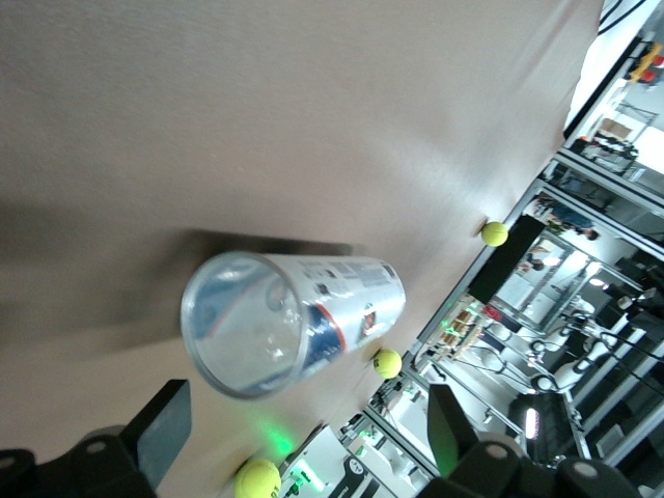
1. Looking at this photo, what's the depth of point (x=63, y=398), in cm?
19.7 centimeters.
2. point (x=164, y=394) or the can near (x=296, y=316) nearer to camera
Point (x=164, y=394).
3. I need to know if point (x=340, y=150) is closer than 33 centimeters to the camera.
Yes.
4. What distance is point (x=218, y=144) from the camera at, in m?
0.176 meters.
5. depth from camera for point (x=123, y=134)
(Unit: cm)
14.0 centimeters.
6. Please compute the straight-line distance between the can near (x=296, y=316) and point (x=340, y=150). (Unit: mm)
113 millimeters.
